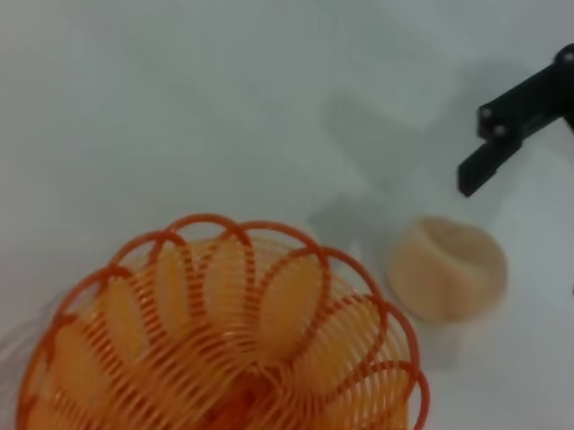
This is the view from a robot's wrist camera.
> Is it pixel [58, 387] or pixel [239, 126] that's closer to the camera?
Pixel [58, 387], it seems.
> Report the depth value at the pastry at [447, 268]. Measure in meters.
0.439 metres.
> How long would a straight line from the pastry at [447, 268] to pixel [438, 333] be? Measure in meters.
Straight line: 0.048 metres.
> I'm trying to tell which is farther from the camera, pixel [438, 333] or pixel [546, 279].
Pixel [546, 279] is the farther one.
